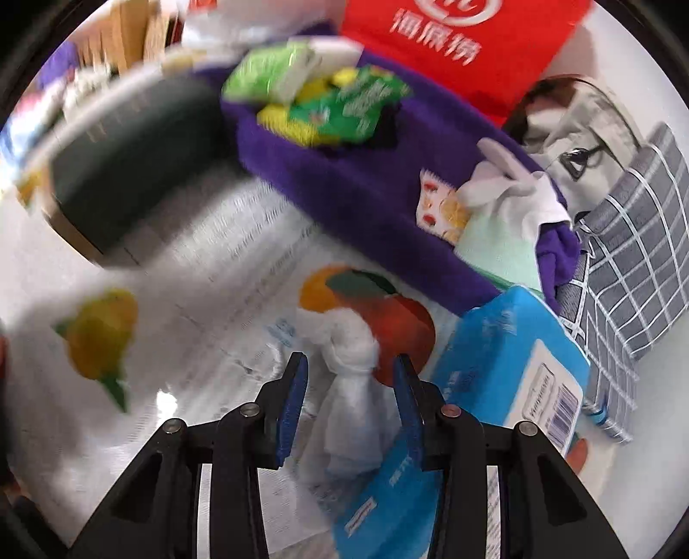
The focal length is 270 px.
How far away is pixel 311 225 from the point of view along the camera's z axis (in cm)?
15.7

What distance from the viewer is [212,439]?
0.058 metres

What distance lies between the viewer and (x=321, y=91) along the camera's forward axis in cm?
16.6

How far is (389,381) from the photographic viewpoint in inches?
5.51

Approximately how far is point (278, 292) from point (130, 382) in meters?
0.104

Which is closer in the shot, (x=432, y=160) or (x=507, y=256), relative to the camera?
(x=507, y=256)

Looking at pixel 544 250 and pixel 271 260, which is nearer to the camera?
pixel 271 260

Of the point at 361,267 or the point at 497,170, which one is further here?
the point at 497,170

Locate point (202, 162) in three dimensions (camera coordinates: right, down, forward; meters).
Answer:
(-0.098, -0.086, 0.140)

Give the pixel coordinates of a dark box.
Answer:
(129,172)

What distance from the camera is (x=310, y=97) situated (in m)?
0.156

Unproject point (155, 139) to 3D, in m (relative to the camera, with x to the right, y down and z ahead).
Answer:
(-0.104, -0.083, 0.095)

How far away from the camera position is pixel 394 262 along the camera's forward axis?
152 millimetres

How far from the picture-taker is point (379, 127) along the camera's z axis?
17.7 centimetres

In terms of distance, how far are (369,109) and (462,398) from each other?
0.619 ft

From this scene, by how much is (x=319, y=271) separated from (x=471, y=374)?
3.82 inches

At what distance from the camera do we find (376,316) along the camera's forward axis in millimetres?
150

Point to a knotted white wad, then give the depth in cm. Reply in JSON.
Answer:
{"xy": [349, 344], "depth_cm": 12.5}

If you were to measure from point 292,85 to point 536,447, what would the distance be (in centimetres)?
22.3

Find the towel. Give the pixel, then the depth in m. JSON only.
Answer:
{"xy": [345, 189], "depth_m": 0.132}

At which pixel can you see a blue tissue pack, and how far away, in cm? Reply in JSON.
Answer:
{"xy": [508, 353], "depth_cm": 9.6}
